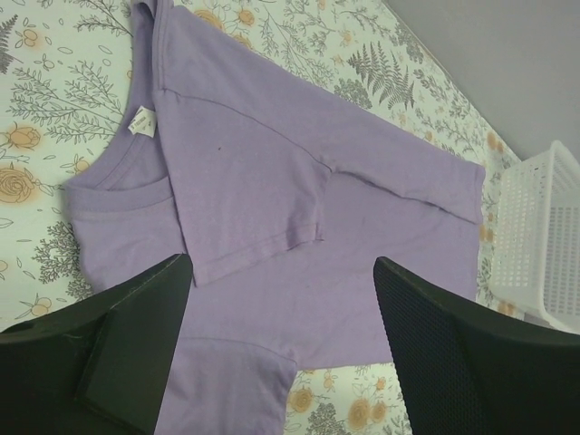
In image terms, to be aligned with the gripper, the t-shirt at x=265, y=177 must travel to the right.
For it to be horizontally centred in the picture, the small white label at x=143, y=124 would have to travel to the right.
